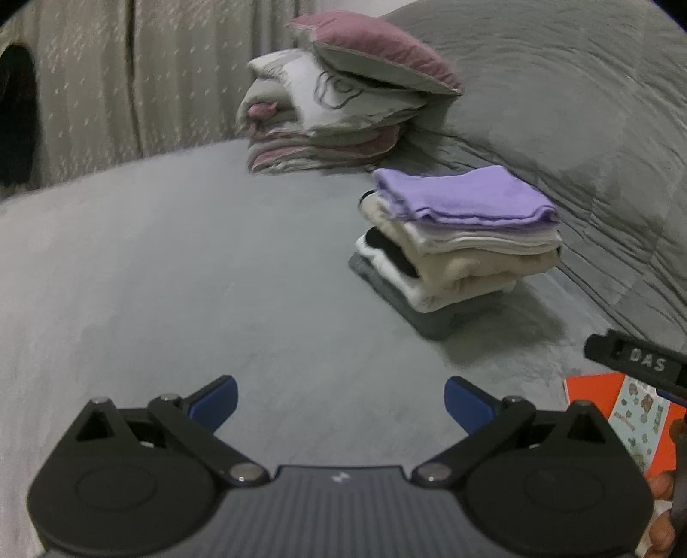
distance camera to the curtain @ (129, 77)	57.2 inches
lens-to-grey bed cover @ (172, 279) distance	16.8 inches
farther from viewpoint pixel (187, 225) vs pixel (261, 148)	Pixel (261, 148)
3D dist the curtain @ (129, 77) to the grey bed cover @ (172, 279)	87.4 inches
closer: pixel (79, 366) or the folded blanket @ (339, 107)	Pixel (79, 366)
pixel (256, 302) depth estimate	15.5 inches
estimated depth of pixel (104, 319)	13.9 inches
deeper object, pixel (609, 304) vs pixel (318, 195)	Pixel (318, 195)
